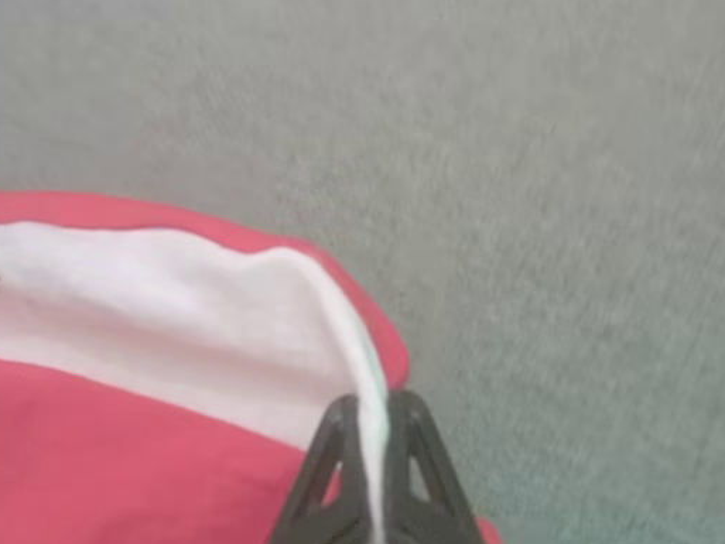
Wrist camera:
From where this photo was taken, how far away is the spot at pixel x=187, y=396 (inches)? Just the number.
6
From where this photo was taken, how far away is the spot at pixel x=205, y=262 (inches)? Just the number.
6
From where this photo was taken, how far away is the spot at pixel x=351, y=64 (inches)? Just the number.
9
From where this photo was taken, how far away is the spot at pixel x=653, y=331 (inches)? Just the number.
6
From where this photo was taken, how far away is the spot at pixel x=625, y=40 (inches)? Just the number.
8
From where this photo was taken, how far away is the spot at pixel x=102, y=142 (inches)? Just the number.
8
